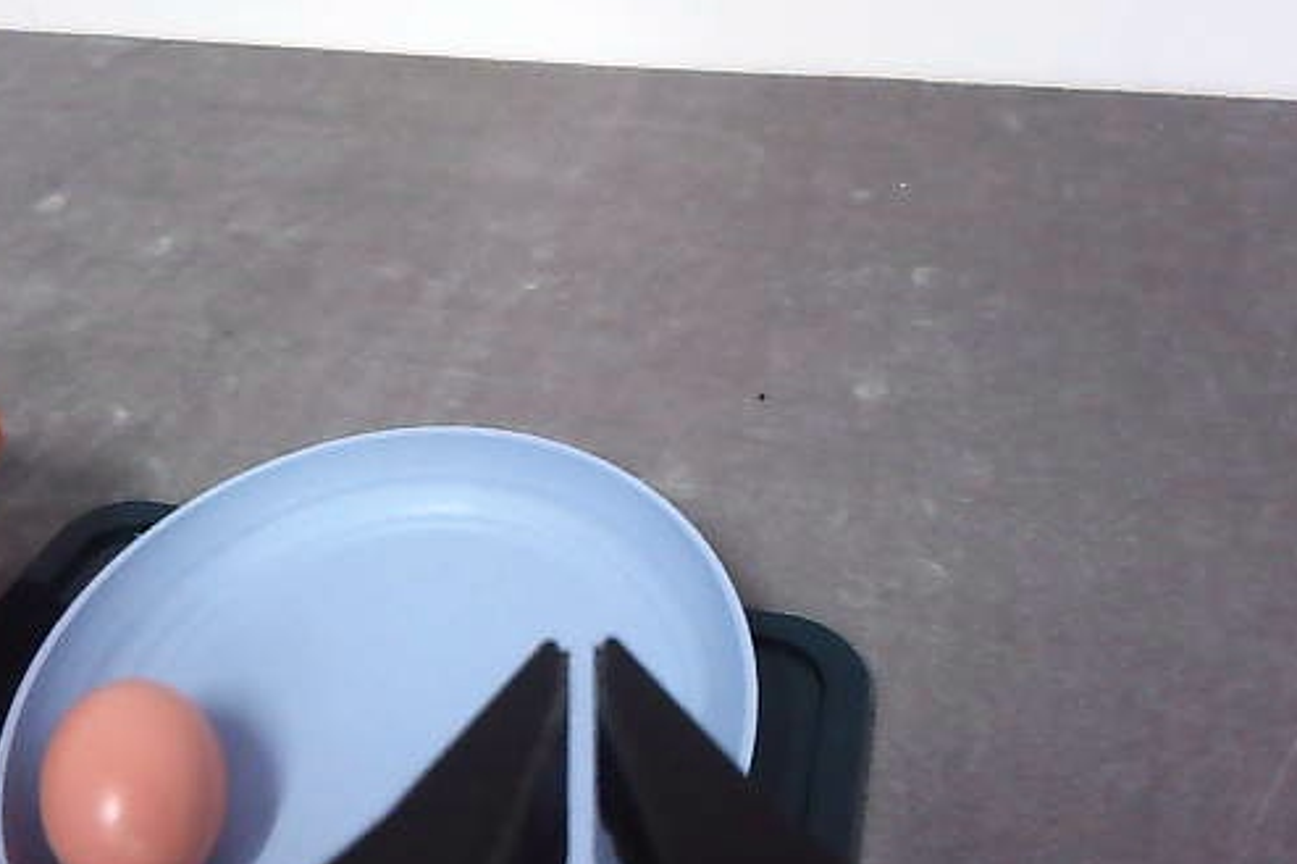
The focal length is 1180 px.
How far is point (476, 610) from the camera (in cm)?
36.1
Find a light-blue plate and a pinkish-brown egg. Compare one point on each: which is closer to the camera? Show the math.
Light-blue plate: pixel (347, 597), depth ≈ 36.7 cm
Pinkish-brown egg: pixel (129, 768), depth ≈ 28.5 cm
Compare the depths: 28.5 < 36.7
Closer to the camera: pinkish-brown egg
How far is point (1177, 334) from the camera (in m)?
0.47
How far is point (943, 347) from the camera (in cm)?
46.9
